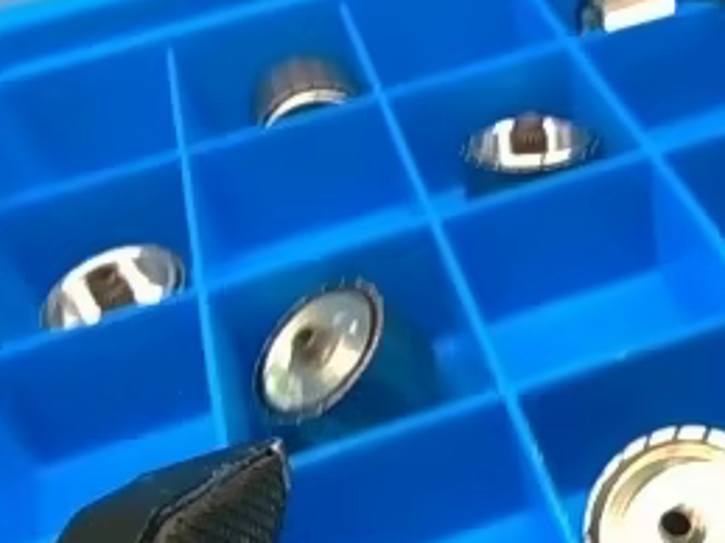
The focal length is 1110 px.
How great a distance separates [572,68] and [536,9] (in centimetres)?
2.9

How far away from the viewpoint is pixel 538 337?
25.9 cm

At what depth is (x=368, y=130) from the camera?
289 millimetres

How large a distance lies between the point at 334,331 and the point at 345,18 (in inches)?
4.47

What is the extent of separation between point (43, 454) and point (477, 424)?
104mm

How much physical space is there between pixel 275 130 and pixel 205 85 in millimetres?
45

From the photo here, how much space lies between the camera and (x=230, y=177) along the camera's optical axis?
0.290 meters

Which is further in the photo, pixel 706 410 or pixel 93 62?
pixel 93 62

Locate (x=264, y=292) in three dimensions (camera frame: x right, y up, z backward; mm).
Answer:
(-21, -5, -250)

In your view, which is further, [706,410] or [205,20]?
[205,20]

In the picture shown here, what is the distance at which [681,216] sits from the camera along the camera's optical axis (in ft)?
0.785

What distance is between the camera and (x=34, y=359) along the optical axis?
24.8 cm

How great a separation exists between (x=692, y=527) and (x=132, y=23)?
21.3 centimetres

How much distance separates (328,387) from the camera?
228 millimetres

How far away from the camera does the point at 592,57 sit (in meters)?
0.289

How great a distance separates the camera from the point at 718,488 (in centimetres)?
19.3

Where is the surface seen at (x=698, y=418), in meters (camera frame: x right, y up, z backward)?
(0.067, -0.030, -0.213)

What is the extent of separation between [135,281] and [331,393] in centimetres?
6.7

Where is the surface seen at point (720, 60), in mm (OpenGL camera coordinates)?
(99, 58, -295)

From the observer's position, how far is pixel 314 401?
22.8 cm
